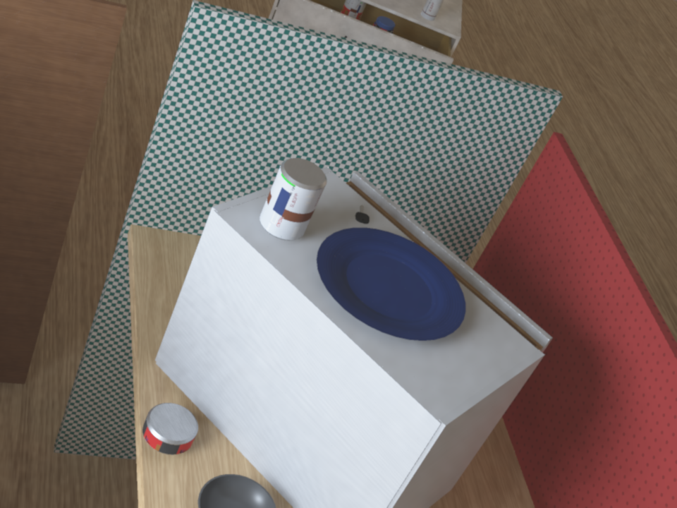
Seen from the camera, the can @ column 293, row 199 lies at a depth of 1.59 m.
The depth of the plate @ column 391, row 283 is 1.65 m.
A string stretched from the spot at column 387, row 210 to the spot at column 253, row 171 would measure 0.33 m.
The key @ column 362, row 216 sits 1.76 m from the camera.
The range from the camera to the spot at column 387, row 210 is 1.86 m.
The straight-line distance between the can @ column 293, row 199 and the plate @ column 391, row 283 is 0.21 m.
